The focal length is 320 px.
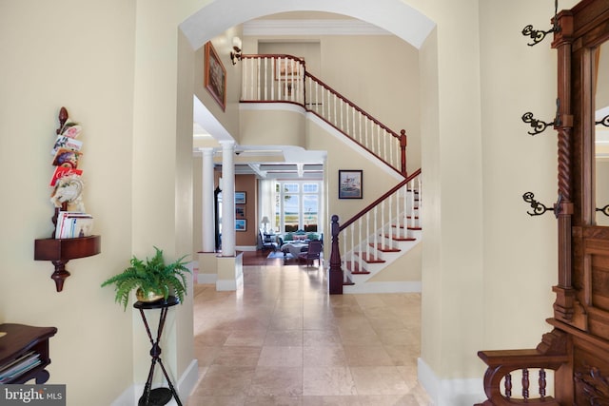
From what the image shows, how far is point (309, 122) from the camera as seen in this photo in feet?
23.2

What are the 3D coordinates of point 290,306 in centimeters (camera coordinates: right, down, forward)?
(-21, 156, 479)

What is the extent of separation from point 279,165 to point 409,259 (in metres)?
6.55

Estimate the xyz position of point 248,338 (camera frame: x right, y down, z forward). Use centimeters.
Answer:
(-63, 154, 362)

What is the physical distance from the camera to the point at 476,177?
236cm

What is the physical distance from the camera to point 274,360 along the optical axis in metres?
3.04

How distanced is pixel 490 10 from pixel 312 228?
11947 mm

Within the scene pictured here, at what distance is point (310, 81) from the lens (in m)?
7.60

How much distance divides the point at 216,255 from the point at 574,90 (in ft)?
19.4

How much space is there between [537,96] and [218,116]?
13.2 feet

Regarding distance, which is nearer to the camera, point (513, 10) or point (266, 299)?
point (513, 10)

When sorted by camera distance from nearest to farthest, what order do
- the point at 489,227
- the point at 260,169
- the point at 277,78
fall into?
the point at 489,227 → the point at 277,78 → the point at 260,169

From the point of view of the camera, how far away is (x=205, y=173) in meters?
6.56

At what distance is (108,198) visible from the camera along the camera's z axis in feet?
6.91

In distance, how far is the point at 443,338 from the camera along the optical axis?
232 cm

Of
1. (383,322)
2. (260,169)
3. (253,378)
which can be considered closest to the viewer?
(253,378)

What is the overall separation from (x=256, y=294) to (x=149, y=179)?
364 cm

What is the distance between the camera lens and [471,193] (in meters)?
2.36

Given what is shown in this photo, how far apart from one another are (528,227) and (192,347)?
104 inches

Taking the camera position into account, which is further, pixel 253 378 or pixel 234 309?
pixel 234 309

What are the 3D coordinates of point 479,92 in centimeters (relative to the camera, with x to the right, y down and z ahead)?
(130, -82, 237)

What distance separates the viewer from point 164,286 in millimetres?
2082
